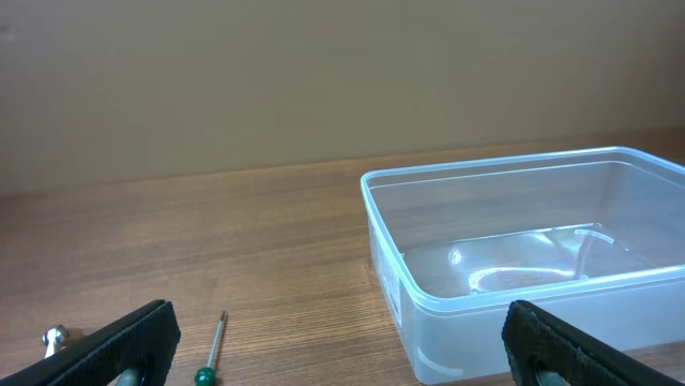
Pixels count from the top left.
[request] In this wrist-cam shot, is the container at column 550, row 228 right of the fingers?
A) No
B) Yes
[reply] B)
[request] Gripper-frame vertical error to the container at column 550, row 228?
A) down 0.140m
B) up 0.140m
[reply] A)
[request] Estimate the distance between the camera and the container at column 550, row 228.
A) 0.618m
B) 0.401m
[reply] B)
